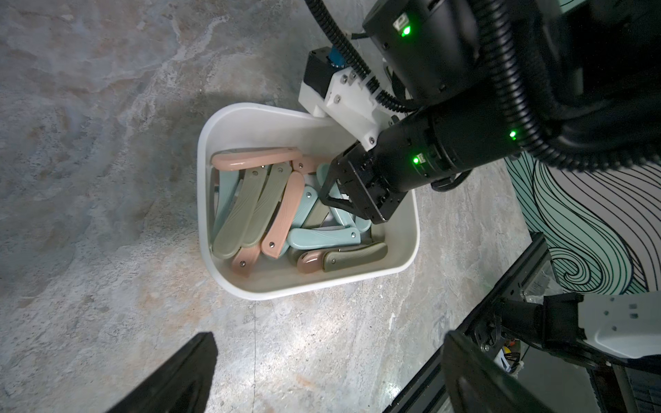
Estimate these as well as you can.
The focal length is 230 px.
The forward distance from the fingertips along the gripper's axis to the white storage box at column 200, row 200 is 4.0 in.
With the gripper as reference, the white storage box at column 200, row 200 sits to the left.
